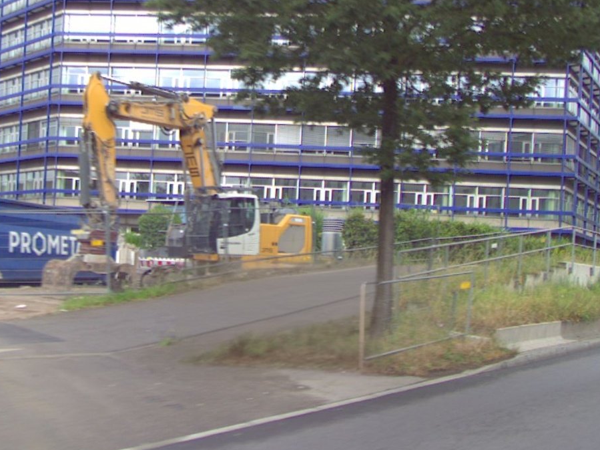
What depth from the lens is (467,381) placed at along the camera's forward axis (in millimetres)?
9244

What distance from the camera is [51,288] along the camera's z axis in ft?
52.7

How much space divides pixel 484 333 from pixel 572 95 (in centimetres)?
4299

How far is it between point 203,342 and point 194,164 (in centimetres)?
1066

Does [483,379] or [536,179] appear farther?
[536,179]

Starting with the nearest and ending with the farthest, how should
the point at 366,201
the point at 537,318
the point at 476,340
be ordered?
the point at 476,340 → the point at 537,318 → the point at 366,201

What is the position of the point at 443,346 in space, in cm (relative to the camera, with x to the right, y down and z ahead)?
(212, 179, 1067)

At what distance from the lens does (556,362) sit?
37.1 feet

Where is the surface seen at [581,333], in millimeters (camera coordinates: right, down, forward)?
(5584, 2152, 14807)

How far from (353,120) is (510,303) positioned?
444cm

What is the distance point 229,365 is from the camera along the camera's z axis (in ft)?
29.0

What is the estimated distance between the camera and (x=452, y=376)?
31.3 feet

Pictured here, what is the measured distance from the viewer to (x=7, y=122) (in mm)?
51091

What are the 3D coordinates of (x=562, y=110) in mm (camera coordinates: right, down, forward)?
(17602, -7466, 50730)

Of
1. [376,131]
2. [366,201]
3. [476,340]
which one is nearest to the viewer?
[476,340]

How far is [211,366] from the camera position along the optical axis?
8.70 m

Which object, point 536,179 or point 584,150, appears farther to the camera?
point 584,150

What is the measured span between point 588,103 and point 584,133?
261 centimetres

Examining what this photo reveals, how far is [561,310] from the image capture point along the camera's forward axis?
1447 cm

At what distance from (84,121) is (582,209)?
46892mm

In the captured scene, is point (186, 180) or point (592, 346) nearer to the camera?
point (592, 346)

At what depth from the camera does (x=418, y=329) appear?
1152 cm

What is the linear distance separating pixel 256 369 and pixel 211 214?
9962 millimetres
